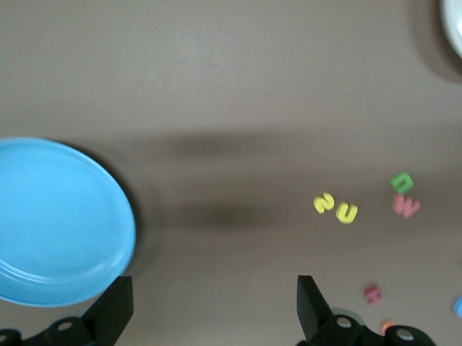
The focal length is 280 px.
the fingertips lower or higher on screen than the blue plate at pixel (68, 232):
lower
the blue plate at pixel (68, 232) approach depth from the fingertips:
15.6 cm
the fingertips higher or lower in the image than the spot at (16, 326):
higher
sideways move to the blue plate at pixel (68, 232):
left 18.1 cm
